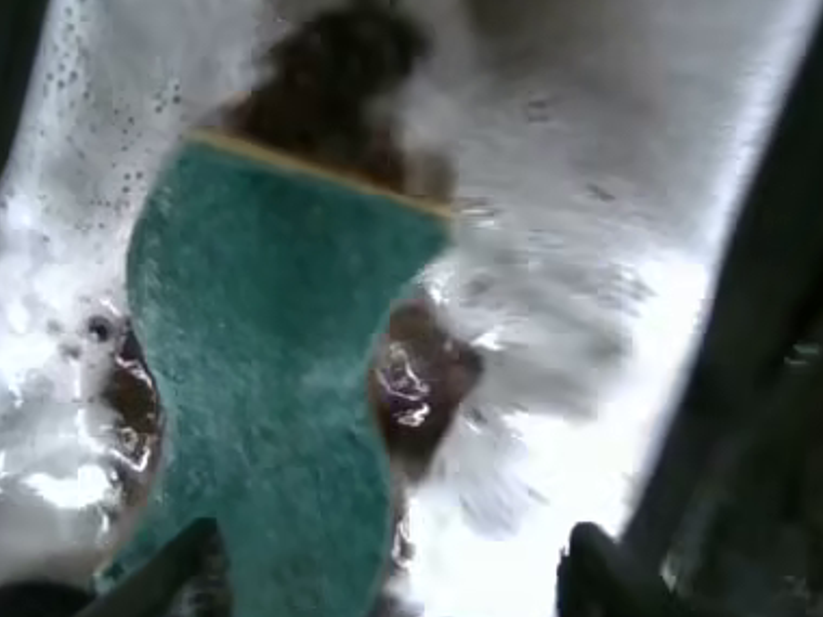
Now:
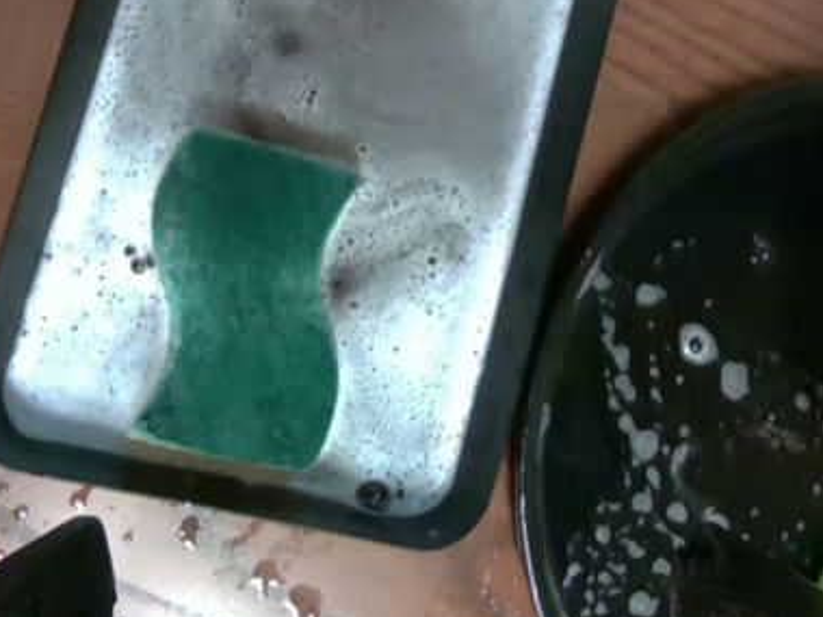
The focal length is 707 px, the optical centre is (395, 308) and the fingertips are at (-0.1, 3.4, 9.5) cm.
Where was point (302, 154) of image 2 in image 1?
[361, 187]
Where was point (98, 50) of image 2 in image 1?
out of view
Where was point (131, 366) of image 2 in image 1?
[99, 487]
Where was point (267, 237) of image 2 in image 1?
[295, 321]
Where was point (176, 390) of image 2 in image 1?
[159, 531]
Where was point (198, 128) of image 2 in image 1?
[197, 134]
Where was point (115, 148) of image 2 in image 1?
[82, 150]
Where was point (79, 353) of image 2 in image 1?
[27, 461]
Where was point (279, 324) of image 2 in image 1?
[305, 445]
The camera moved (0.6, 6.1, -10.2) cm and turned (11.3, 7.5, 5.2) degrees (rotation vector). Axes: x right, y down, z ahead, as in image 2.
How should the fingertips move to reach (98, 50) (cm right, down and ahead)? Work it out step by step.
Match in image 1: out of view, so can't triangulate
Estimated depth ≈ 25.4 cm
Right of the camera ≈ -10.8 cm
Down from the camera ≈ -9.4 cm
Offset = (right, down, depth) − fingertips = (-10.8, -9.4, 25.4) − (-0.1, 3.4, 9.5) = (-10.7, -12.8, 15.9) cm
Would closing now pinch that exact spot? no
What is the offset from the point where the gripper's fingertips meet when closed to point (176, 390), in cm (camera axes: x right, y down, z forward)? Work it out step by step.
Match in image 1: (159, 531)
Lens distortion: small
Without the rotation = (159, 531) rotated by (-11.3, -7.5, -5.2) degrees = (54, 744)
Disparity in y = 744 − 390 = 354 px
Pixels from centre = 744 − 308 = 436 px
Depth = (focal length × move down − pixels from centre × move ahead) / disparity = (707 × 6.1 − 436 × (-10.2)) / 354 = (4312.7 − (-4447.2)) / 354 = 8759.9 / 354 = 24.7 cm
Right of the camera = (x − centre x) × depth / focal length = (176 − 395) × 24.7 / 707 = -7.7 cm
Down from the camera = (y − centre y) × depth / focal length = (390 − 308) × 24.7 / 707 = 2.9 cm
Offset = (right, down, depth) − fingertips = (-7.7, 2.9, 24.7) − (-0.1, 3.4, 9.5) = (-7.6, -0.5, 15.2) cm
Would closing now pinch that exact spot? no
